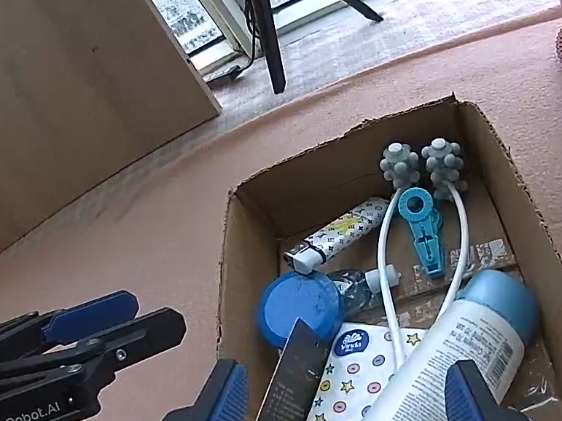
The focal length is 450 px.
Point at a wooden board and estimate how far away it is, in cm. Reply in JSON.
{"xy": [35, 60], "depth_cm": 40.9}
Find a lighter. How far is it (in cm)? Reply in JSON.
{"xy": [342, 232], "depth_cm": 27.4}
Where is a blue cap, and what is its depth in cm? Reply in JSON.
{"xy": [504, 301], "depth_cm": 20.6}
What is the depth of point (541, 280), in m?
0.209
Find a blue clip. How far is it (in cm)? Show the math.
Position in the image: (423, 228)
Opposite edges: (409, 189), (444, 272)
Size in pixels = √((444 − 409)² + (272 − 189)²) = 90 px
Real size ≈ 5.3 cm
Distance from the camera = focal length × real size ÷ size in pixels = 450 × 5.3 ÷ 90 = 26.5 cm
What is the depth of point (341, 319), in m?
0.248
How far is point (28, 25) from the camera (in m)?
0.376
